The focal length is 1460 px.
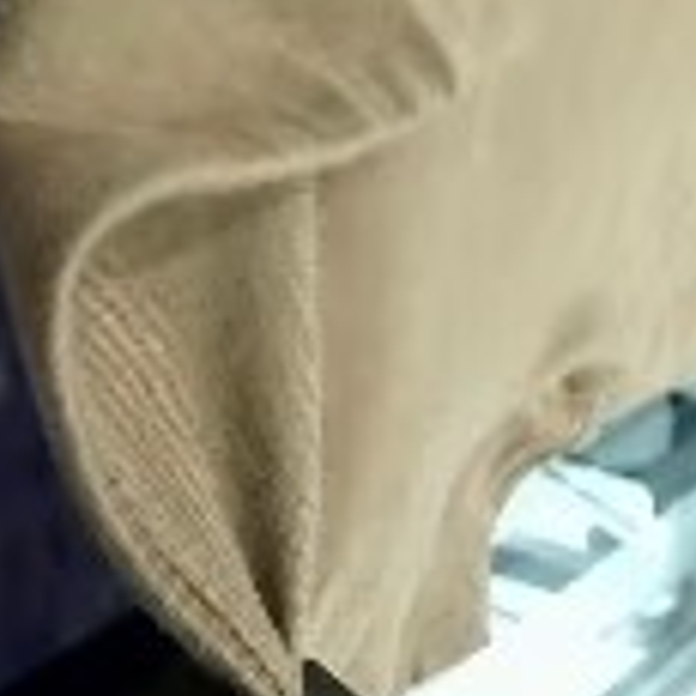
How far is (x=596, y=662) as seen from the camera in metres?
0.51

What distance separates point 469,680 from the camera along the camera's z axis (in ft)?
1.42

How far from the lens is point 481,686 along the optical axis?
17.36 inches

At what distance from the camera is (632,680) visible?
1.807 feet

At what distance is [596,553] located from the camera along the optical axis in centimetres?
47.0

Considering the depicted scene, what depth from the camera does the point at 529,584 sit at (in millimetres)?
437

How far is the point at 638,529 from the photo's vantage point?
1.601 ft
